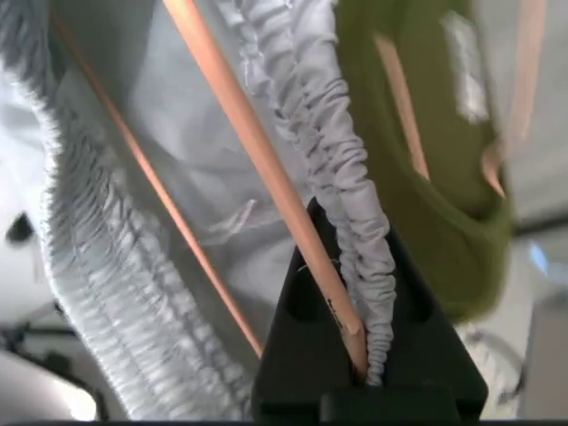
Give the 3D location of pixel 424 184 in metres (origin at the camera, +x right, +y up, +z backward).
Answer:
(0.104, 0.022, -0.278)

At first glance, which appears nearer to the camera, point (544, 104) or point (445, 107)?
point (445, 107)

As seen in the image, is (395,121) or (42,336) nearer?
(395,121)

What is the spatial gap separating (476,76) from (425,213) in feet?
0.333

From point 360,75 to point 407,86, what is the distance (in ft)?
0.156

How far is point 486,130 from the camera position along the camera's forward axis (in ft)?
0.767

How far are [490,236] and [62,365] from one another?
104.4cm

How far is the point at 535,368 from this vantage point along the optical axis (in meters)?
1.315

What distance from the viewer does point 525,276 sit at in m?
1.474

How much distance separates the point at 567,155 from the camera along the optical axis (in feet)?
3.213

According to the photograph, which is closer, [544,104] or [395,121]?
[395,121]

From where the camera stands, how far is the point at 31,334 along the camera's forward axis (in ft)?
3.124

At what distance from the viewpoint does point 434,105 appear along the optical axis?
26.5 cm

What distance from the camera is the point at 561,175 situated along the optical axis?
40.72 inches

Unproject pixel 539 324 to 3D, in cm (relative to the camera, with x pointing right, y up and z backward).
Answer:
(97.4, -42.8, -138.8)

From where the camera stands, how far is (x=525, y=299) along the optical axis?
1.443 m

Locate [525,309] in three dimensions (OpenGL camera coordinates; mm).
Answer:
(949, -378, -1431)

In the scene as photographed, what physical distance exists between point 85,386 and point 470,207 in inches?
39.53

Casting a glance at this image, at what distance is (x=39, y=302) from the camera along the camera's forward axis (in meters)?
0.977

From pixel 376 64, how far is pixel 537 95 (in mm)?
825

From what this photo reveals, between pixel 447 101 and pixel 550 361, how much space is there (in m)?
1.458
